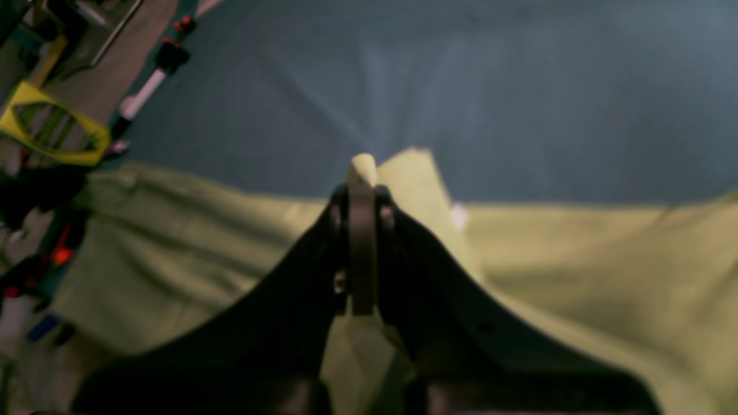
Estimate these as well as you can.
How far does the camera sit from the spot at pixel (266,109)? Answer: 0.337 m
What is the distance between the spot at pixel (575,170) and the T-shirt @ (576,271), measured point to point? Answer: 0.059 m
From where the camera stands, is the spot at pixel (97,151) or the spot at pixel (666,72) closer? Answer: The spot at pixel (666,72)
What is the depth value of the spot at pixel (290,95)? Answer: 0.326 m
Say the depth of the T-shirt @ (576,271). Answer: 0.171 m
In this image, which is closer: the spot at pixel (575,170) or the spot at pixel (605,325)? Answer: The spot at pixel (605,325)
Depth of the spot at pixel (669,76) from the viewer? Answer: 0.179 m
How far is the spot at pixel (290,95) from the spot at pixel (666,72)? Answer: 0.294 m
